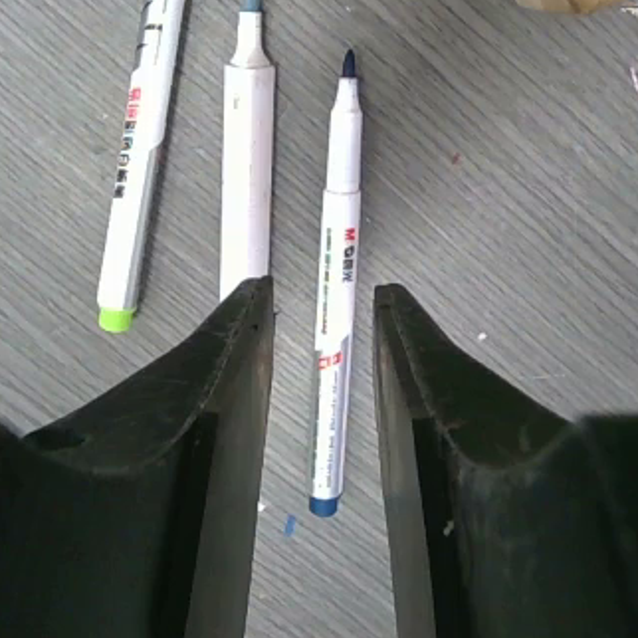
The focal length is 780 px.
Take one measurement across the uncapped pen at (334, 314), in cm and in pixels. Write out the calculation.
Physical size ≈ 13.4 cm
Opposite edges: (322, 516), (351, 49)
Size in pixels = √((351 − 322)² + (516 − 49)²) = 468 px
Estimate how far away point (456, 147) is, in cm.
20.6
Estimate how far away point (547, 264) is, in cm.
21.5
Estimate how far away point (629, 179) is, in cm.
20.7
